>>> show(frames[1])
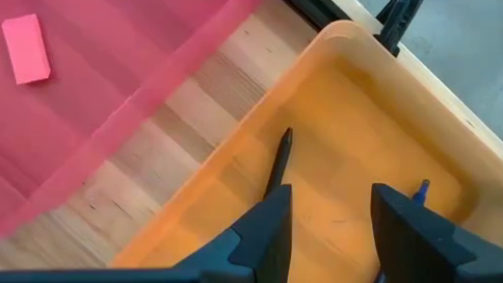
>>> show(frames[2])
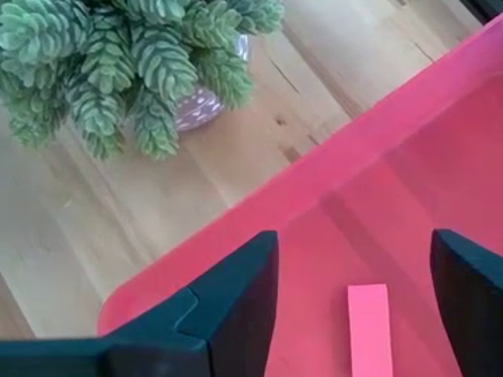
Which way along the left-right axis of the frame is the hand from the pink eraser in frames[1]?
right
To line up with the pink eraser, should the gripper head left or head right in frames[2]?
right
